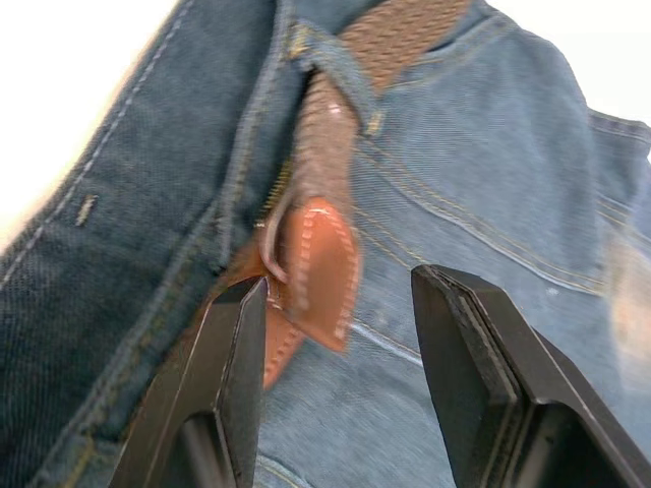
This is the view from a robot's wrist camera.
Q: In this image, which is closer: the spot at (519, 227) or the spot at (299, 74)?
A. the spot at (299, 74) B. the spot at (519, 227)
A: A
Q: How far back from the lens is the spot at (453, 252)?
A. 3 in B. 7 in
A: B
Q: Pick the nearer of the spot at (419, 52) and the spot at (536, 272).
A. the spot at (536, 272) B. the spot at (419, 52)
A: B
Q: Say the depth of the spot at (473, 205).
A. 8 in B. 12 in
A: A
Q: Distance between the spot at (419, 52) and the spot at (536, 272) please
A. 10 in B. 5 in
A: B
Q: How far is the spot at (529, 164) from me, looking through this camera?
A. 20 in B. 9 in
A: B
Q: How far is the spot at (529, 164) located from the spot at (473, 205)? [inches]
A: 3 in
